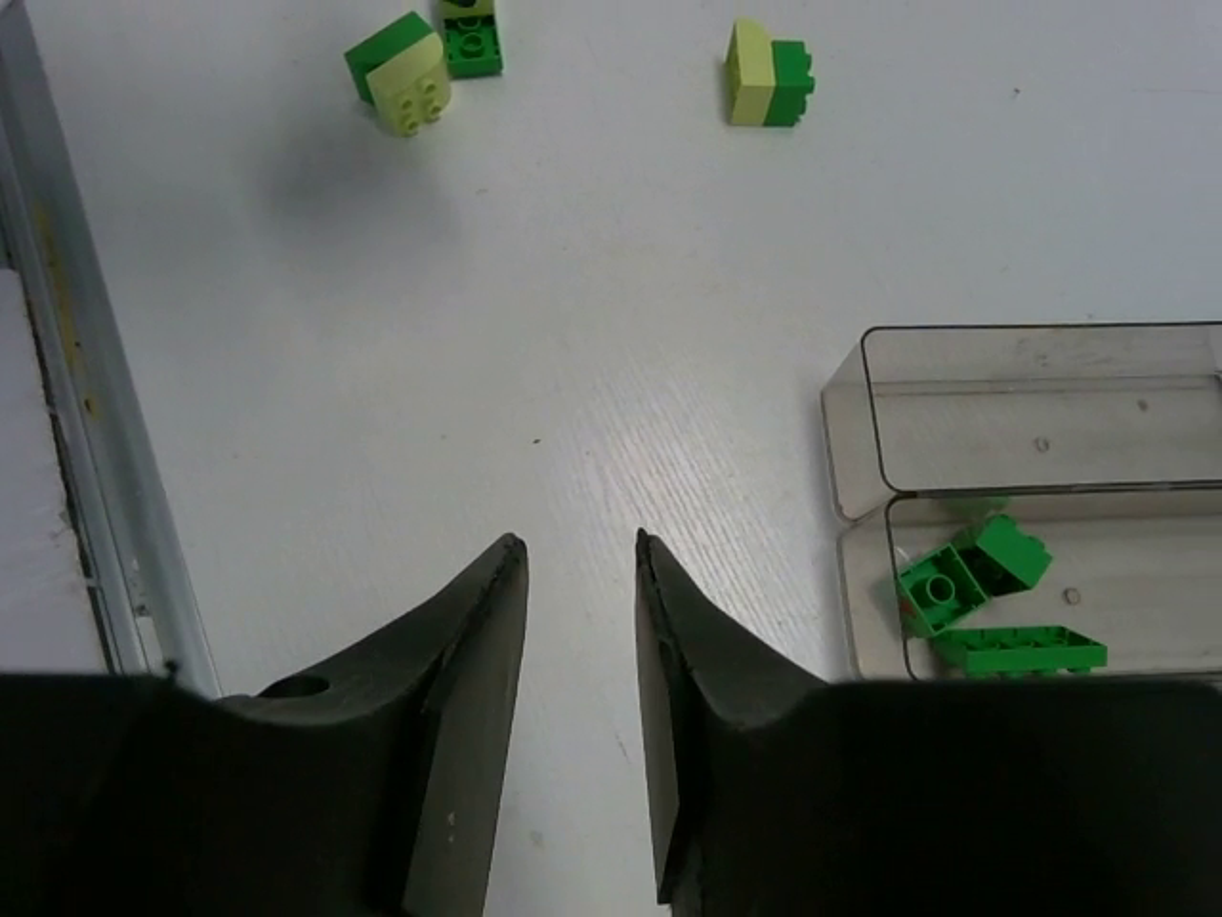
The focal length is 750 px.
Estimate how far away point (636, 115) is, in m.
0.434
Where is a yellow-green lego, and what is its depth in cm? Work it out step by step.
Position in the image: (409, 86)
Edge pixels: (379, 112), (445, 67)
Size in pixels = sqrt((445 - 379)**2 + (112 - 67)**2) = 80 px
True size ~ 4.5 cm
Distance from the camera = focal length * true size / size in pixels = 750 * 4.5 / 80 = 42.2 cm
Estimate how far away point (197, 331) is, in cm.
38.5
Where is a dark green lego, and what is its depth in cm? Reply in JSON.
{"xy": [472, 42], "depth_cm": 43.5}
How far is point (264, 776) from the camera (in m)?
0.044
